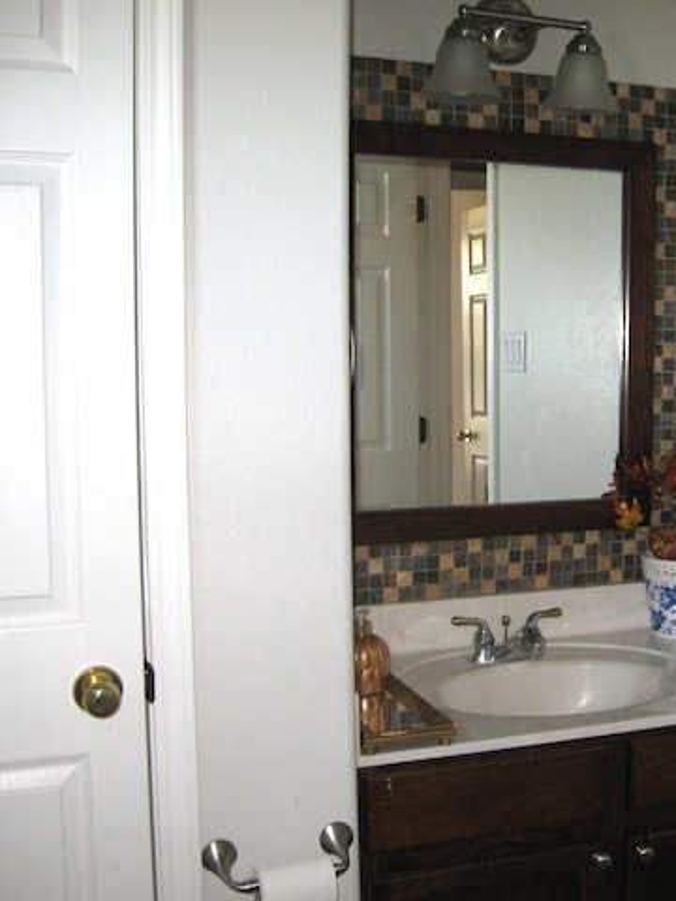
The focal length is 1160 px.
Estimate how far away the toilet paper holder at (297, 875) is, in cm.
164.6
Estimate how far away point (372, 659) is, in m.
1.95
